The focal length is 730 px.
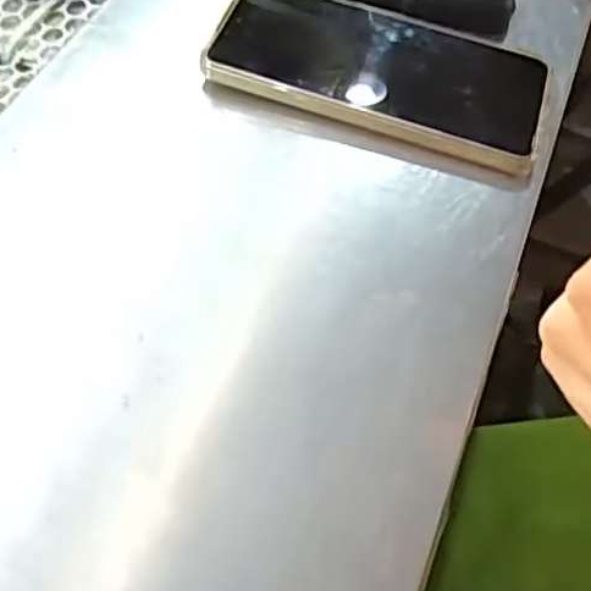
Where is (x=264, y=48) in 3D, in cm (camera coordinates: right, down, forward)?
(-1.5, -12.1, 35.3)

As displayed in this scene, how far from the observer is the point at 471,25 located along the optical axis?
1.278 feet

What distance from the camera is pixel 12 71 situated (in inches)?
15.38

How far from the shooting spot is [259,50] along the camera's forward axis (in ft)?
1.15

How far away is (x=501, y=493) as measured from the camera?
0.43 m

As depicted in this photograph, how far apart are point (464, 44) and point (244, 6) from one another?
114 mm

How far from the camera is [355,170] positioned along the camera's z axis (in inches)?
14.75

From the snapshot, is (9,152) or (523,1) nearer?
(9,152)

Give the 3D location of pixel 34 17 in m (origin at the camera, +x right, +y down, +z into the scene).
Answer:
(-0.151, -0.161, 0.412)

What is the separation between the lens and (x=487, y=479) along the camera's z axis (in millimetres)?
434

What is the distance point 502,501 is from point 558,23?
0.27 m

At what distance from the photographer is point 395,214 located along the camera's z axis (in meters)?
0.38

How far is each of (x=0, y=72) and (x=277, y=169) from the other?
0.16 metres

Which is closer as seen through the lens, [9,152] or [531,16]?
[9,152]

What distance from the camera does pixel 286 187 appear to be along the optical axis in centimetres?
38.5

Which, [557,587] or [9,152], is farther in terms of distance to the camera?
[557,587]

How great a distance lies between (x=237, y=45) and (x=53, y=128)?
0.10 meters

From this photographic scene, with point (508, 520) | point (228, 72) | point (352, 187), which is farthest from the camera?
point (508, 520)

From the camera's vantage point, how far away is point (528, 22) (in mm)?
404

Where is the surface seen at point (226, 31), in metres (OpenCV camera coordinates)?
(-0.034, -0.131, 0.356)

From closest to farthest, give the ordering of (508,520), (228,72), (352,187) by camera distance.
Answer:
(228,72)
(352,187)
(508,520)

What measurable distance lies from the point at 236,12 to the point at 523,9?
0.534 ft

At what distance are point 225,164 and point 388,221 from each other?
0.09m
